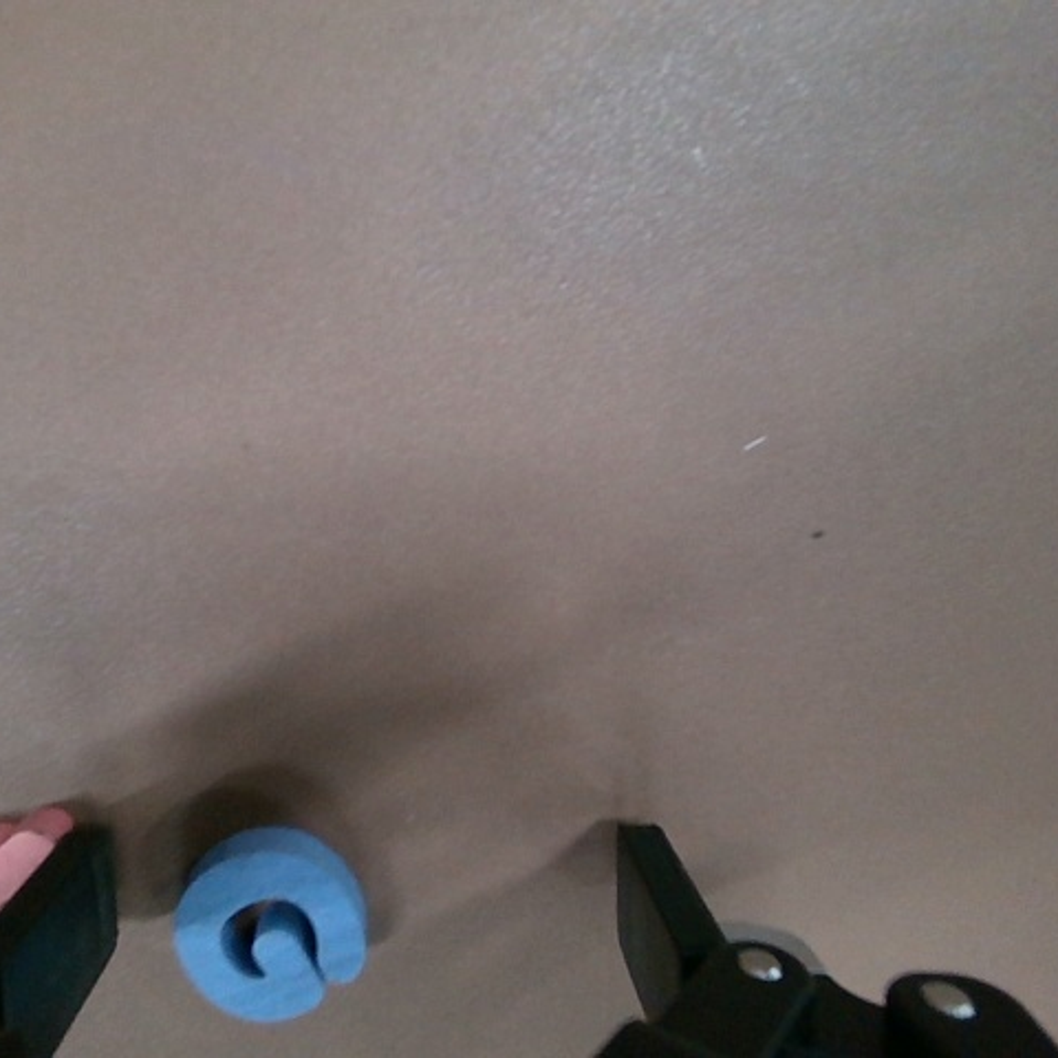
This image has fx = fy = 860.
The small blue letter is roughly 1.3 in across.
